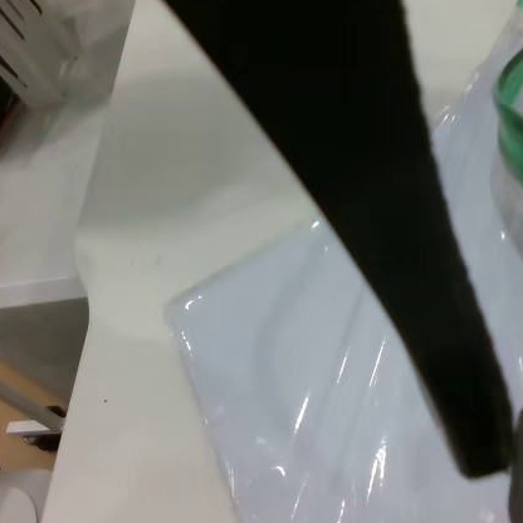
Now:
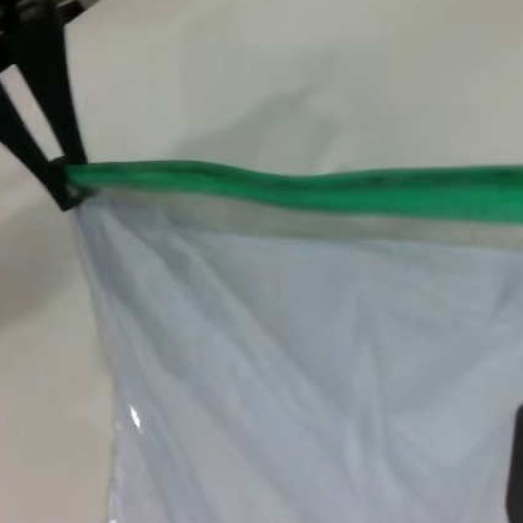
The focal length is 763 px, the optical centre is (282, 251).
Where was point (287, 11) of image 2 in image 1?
out of view
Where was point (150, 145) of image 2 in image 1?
[444, 60]
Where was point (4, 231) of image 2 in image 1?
[199, 89]
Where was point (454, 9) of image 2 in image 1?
out of view
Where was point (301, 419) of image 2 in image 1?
out of view
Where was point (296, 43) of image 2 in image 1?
out of view
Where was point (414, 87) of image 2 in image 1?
out of view
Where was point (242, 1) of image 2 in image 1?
out of view
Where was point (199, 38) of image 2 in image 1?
out of view
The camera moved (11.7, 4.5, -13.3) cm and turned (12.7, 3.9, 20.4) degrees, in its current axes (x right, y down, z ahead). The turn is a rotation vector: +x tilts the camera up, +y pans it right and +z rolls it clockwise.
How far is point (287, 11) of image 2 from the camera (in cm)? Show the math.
Same point in image 1: out of view, so can't triangulate
Estimated depth ≈ 49.2 cm
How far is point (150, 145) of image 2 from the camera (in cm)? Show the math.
Same point in image 1: (444, 60)
Lens distortion: small
With the camera's turn undone = (444, 60) rotated by (-12.7, -3.9, -20.4) degrees = (343, 197)
Shift in x = 343 - 150 = 193 px
Pixels from centre = 343 - 282 = 61 px
Depth = (focal length × move right - pixels from centre × move ahead) / shift = (763 × 11.7 - 61 × (-13.3)) / 193 = (8927.1 - (-811.3)) / 193 = 9738.4 / 193 = 50.5 cm
